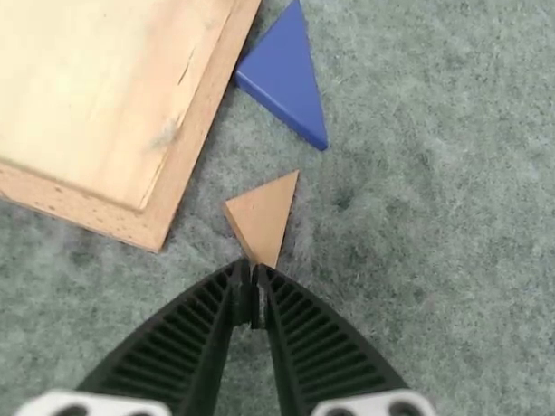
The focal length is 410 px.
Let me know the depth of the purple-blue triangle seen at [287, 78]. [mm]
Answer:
169 millimeters
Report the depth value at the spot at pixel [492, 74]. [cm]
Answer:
21.9 centimeters
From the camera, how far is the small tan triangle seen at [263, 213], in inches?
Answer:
6.1 inches
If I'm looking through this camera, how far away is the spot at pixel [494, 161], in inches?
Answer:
8.1 inches
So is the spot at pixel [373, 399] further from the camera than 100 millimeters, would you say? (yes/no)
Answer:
no
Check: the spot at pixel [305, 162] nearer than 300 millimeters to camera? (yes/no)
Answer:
yes
